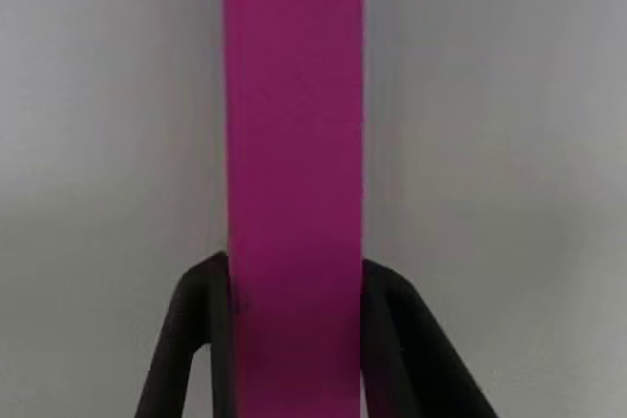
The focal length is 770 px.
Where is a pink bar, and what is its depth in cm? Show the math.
Position in the image: (293, 253)
Opposite edges: (230, 276), (360, 276)
Size in pixels = 360 − 230 = 130 px
Actual size ≈ 1.9 cm
Distance from the camera = focal length × actual size / size in pixels = 770 × 1.9 / 130 = 11.3 cm
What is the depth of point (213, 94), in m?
0.122
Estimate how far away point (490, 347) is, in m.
0.131
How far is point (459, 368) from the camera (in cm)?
9.9
